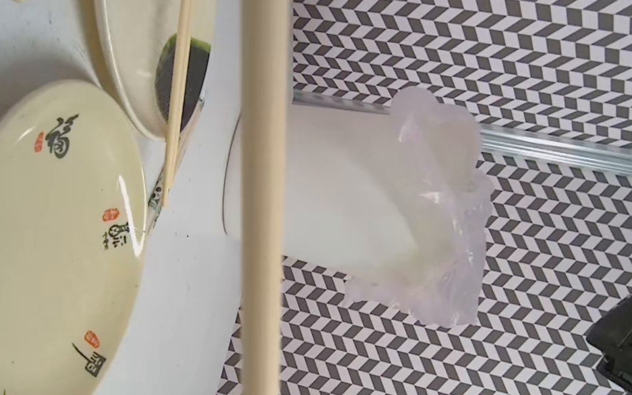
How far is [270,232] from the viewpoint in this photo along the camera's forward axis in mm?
61

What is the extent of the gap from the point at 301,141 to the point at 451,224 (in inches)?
6.46

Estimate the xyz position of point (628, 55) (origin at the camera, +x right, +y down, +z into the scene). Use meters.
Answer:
(0.407, -0.166, 0.756)

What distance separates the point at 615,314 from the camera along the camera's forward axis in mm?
364

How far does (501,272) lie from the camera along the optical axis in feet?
2.824

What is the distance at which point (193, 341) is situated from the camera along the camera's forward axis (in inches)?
20.10

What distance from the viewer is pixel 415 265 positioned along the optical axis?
47.7cm

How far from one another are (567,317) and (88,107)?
0.852 meters

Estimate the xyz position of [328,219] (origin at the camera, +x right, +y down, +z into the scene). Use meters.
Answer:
(0.011, 0.025, 0.483)

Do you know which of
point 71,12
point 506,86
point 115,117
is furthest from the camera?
point 506,86

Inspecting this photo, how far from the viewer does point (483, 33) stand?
0.757m

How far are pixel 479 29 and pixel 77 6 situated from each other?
0.648 m

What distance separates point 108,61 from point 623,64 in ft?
2.474

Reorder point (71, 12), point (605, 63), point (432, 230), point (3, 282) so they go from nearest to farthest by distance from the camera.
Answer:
1. point (3, 282)
2. point (71, 12)
3. point (432, 230)
4. point (605, 63)

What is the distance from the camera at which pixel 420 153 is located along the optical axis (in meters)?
0.475

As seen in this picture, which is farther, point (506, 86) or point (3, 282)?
point (506, 86)

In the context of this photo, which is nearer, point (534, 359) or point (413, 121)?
point (413, 121)

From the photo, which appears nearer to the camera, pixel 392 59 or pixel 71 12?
pixel 71 12

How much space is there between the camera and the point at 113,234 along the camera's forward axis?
25.3 centimetres

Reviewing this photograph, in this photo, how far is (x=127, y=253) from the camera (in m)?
0.267

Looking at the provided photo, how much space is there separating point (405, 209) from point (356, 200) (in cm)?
4.5

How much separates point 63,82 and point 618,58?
0.777 m

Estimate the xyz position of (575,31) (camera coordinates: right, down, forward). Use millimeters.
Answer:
(328, -193, 734)
